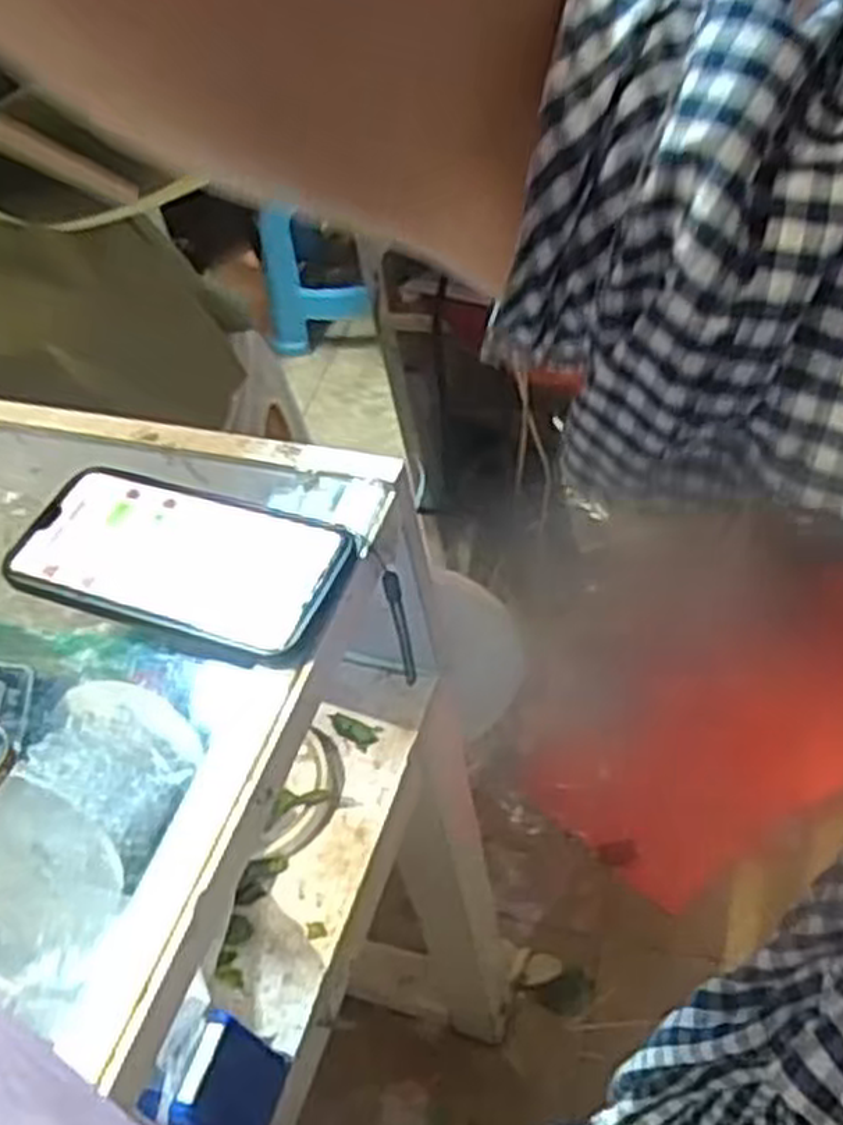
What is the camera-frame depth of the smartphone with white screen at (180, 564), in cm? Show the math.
Edges: (28, 526), (328, 605)
Actual size across the line of sight ~ 14.5 cm
Size in pixels = sqrt((328 - 28)**2 + (605 - 526)**2) = 310 px
Focal length ~ 1010 px
Distance from the camera = focal length * actual size / size in pixels = 1010 * 14.5 / 310 = 47.2 cm
